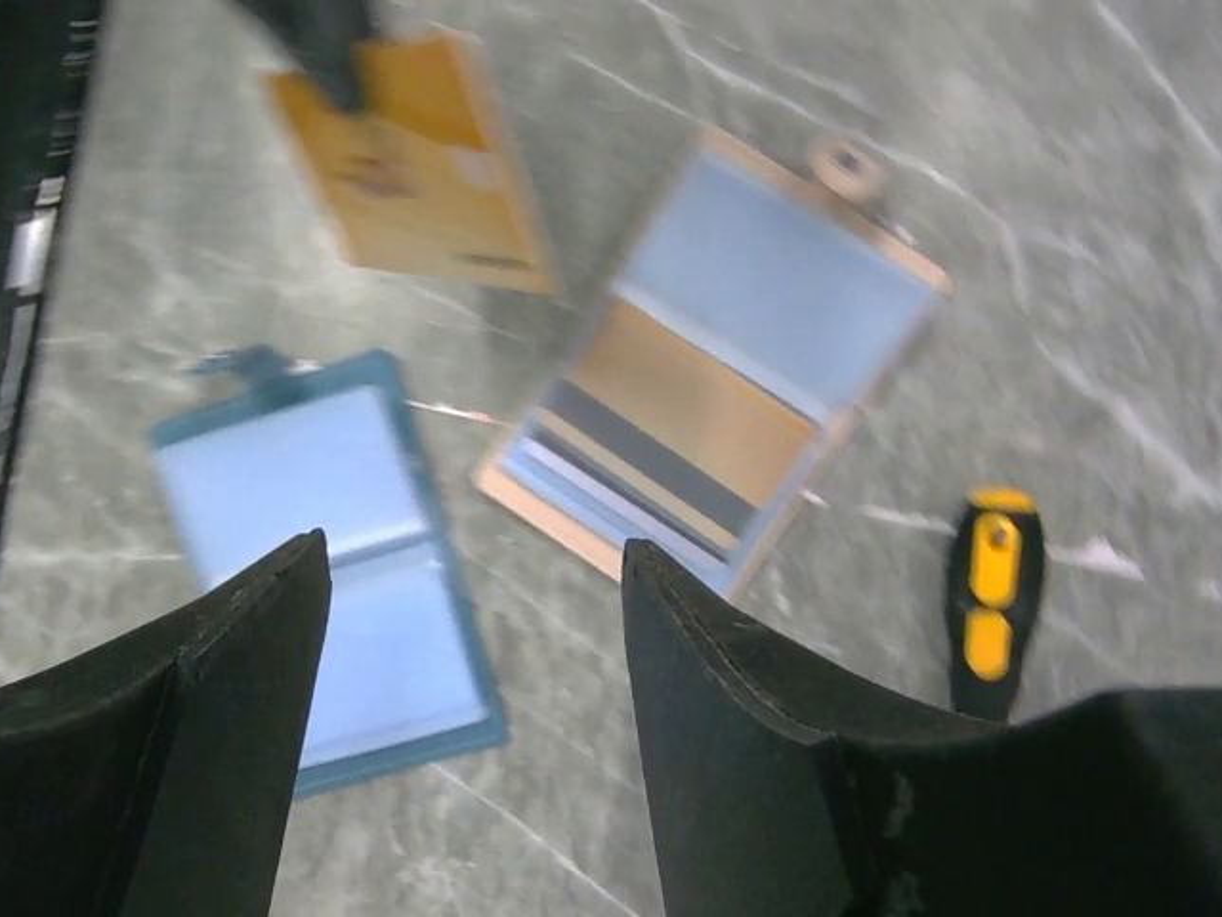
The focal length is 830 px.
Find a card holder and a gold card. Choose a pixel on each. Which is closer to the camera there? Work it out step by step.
Card holder: at (287, 459), depth ≈ 31.1 cm
Gold card: at (417, 172), depth ≈ 17.6 cm
Compare the depths: 17.6 < 31.1
Answer: gold card
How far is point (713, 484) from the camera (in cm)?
30.0
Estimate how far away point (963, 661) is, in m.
0.285
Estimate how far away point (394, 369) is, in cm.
31.8
